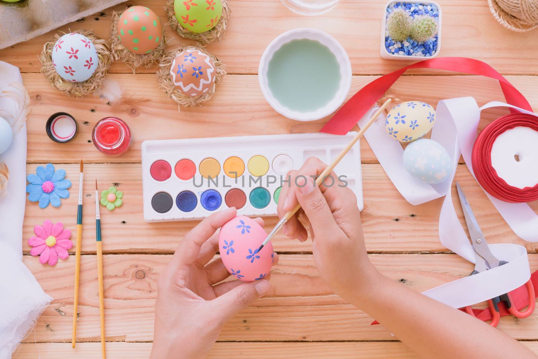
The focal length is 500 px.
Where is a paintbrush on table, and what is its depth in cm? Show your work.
Location: (77, 261)
Endpoints: (74, 347), (80, 159)
Span in pixels = √((80 - 74)² + (347 - 159)²) = 188 px
Physical span ≈ 19.9 cm
Depth = focal length × physical span / span in pixels = 500 × 19.9 / 188 = 52.9 cm
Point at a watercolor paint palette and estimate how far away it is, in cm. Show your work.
Location: (234, 172)
Endpoints: (144, 185), (360, 155)
Span in pixels = √((360 - 144)² + (185 - 155)²) = 218 px
Physical span ≈ 23.6 cm
Depth = focal length × physical span / span in pixels = 500 × 23.6 / 218 = 54.1 cm
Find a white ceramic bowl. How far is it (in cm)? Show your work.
Location: (333, 49)
Endpoints: (276, 38), (337, 107)
Span in pixels = √((337 - 276)² + (107 - 38)²) = 92 px
Physical span ≈ 9.8 cm
Depth = focal length × physical span / span in pixels = 500 × 9.8 / 92 = 53.3 cm
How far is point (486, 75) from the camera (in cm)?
55.0
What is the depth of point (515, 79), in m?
0.567
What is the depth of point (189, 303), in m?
0.458
